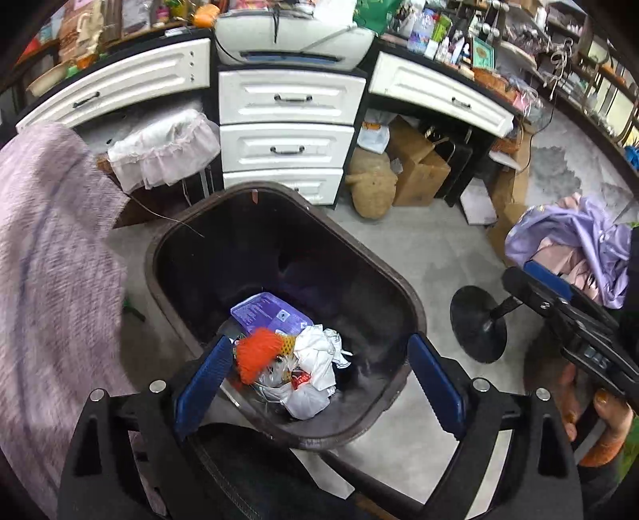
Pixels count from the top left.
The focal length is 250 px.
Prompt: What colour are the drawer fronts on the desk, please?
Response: The drawer fronts are white.

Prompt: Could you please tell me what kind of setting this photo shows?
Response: A cluttered indoor room

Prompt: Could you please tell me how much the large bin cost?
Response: The photo can't tell me its price.

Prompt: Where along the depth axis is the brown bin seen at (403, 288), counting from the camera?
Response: The depth is 25.9 centimetres.

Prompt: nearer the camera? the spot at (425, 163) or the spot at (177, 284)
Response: The spot at (177, 284).

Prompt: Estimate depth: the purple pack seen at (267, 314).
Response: The purple pack seen at (267, 314) sits about 46.2 centimetres away.

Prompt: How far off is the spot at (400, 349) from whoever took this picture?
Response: 26.1 centimetres or so.

